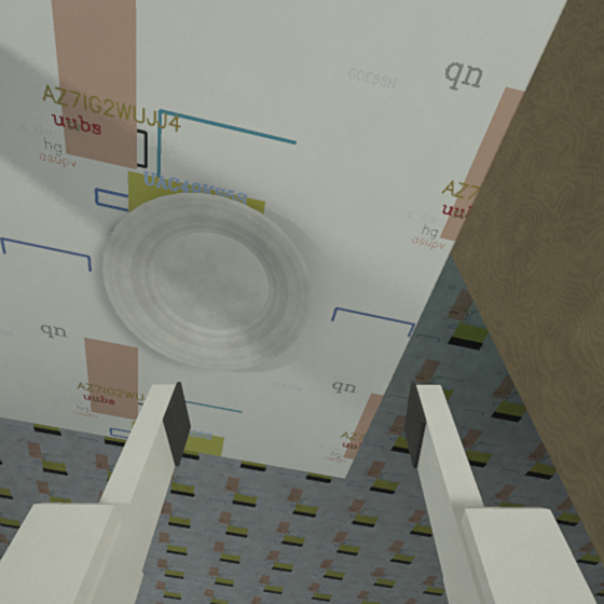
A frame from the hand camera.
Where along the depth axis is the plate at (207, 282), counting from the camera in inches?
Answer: 14.7
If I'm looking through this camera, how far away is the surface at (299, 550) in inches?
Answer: 87.4
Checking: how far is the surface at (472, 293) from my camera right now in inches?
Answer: 39.4
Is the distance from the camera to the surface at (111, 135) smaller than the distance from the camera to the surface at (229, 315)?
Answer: yep
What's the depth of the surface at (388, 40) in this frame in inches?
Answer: 10.6
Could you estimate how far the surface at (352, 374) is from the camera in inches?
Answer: 16.9
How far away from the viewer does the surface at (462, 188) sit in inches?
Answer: 12.5
